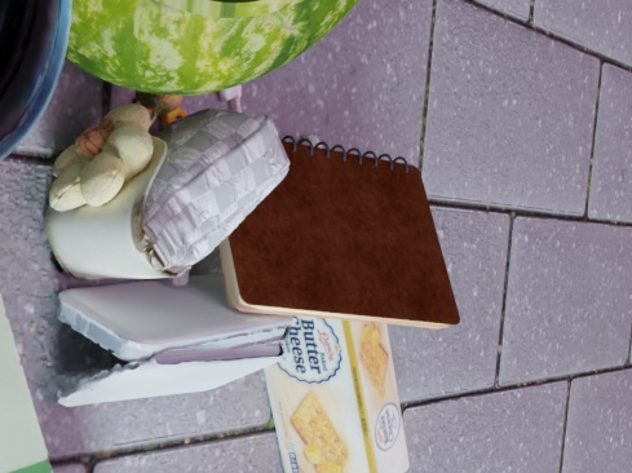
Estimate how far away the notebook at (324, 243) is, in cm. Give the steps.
Opposite edges: (219, 246), (441, 248)
True size ~ 18.4 cm
Apparent size = sqrt((441 - 219)**2 + (248 - 246)**2) = 222 px
Focal length ~ 1190 px
Distance = focal length * true size / apparent size = 1190 * 18.4 / 222 = 98.6 cm
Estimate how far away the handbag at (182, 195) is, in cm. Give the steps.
Opposite edges: (62, 269), (279, 135)
True size ~ 18.2 cm
Apparent size = sqrt((279 - 62)**2 + (269 - 135)**2) = 255 px
Distance = focal length * true size / apparent size = 1190 * 18.2 / 255 = 84.9 cm
